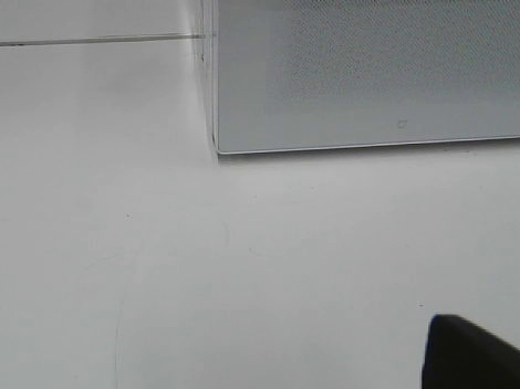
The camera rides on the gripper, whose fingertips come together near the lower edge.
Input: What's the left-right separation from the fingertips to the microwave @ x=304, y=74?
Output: 8.6 centimeters to the right
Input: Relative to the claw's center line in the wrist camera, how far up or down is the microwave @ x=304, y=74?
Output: 3.9 centimeters up
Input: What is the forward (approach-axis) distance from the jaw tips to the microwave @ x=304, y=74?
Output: Roughly 38.7 centimeters
